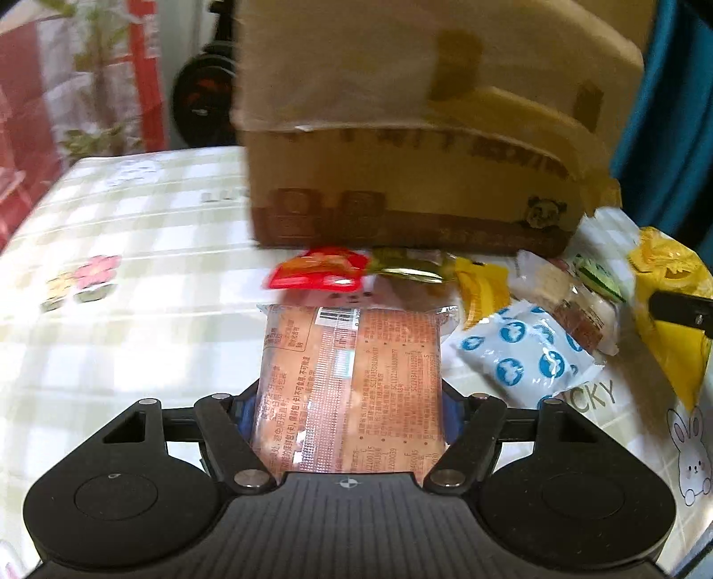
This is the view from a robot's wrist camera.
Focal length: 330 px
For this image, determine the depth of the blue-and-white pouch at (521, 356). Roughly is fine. 17 cm
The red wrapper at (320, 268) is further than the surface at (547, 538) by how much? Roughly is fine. 16 cm
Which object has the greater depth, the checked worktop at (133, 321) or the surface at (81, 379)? The checked worktop at (133, 321)
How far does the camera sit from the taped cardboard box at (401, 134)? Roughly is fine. 18 cm
